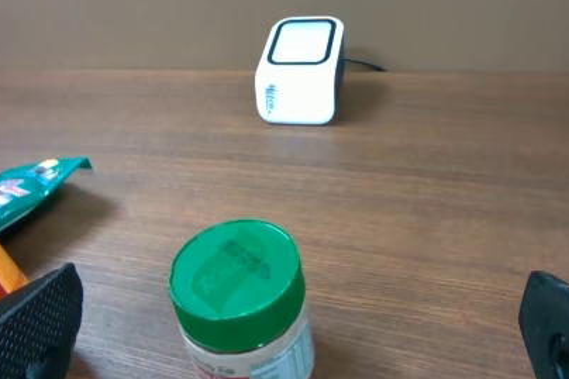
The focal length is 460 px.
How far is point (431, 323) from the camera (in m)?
0.28
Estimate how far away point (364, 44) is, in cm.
62.2
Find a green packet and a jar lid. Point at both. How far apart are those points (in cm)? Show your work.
Green packet: at (3, 197), depth ≈ 37.1 cm
Jar lid: at (235, 281), depth ≈ 21.5 cm
Offset in the image plane ≈ 21.4 cm
Depth offset = 37.1 - 21.5 = 15.6 cm
Straight-line distance = sqrt(offset in the image plane^2 + depth offset^2) = sqrt(21.4^2 + 15.6^2) = 26.5 cm
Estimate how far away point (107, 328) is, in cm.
30.1
